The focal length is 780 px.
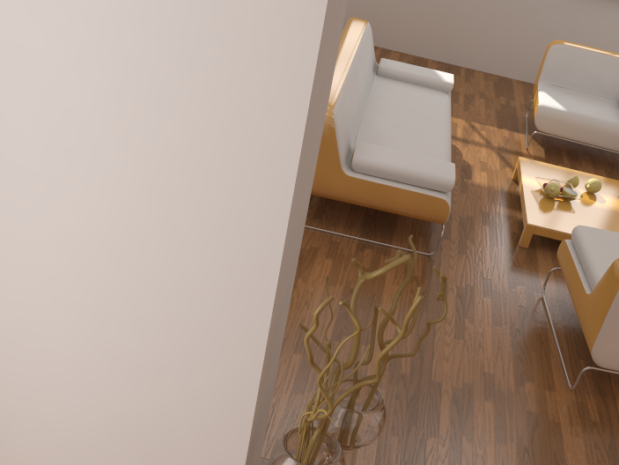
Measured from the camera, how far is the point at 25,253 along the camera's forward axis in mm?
1797

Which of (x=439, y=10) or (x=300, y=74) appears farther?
(x=439, y=10)

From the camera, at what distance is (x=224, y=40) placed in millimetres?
1486

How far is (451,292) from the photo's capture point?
3789 mm

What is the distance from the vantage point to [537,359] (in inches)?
135

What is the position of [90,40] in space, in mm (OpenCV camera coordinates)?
(-419, -366, 1537)

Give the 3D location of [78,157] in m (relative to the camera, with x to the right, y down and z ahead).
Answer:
(-0.48, -0.16, 1.66)

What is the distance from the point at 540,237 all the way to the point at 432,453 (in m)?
2.07

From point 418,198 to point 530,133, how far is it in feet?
8.23

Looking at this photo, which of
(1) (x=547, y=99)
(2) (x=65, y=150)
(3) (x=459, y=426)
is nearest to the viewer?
(2) (x=65, y=150)

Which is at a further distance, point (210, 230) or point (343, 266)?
point (343, 266)

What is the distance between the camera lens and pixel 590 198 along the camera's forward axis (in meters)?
4.74

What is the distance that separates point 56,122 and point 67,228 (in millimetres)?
243

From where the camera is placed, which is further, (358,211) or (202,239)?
(358,211)

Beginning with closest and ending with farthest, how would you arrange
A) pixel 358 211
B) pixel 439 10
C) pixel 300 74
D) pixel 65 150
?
1. pixel 300 74
2. pixel 65 150
3. pixel 358 211
4. pixel 439 10

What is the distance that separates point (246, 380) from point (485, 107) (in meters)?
5.02

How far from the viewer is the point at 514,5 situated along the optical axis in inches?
276

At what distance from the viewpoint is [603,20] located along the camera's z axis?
22.8 ft

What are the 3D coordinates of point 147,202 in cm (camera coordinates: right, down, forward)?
(-34, -6, 168)

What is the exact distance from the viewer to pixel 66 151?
65.2 inches

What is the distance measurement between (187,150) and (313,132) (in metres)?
0.28

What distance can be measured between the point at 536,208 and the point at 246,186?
10.5ft

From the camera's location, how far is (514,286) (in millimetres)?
3947
